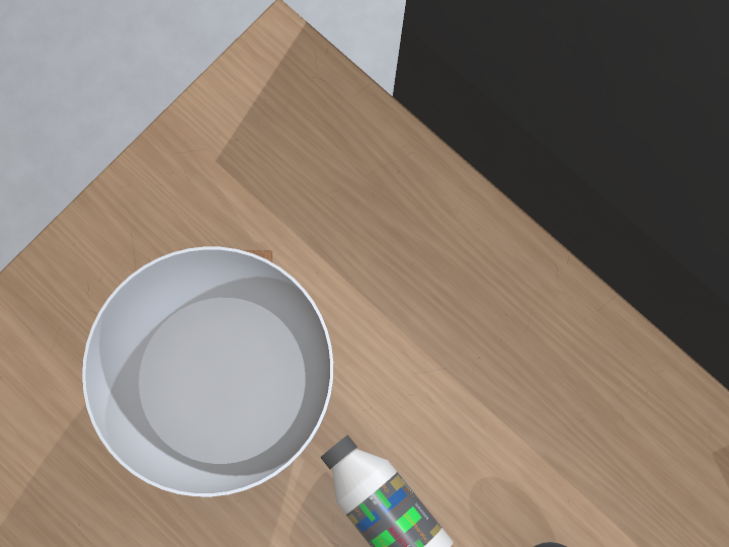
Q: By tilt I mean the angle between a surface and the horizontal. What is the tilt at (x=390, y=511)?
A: about 5 degrees
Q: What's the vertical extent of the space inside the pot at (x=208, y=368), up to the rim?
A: about 4 in
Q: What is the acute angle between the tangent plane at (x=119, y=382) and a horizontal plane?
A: about 68 degrees
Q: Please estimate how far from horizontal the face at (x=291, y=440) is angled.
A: about 65 degrees
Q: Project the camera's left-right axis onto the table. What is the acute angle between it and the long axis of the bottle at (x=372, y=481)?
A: about 51 degrees
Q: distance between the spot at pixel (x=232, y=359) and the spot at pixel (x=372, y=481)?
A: about 7 in
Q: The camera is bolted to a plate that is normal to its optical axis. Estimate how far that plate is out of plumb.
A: about 79 degrees
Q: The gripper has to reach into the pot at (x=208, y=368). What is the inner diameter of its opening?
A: about 8 in
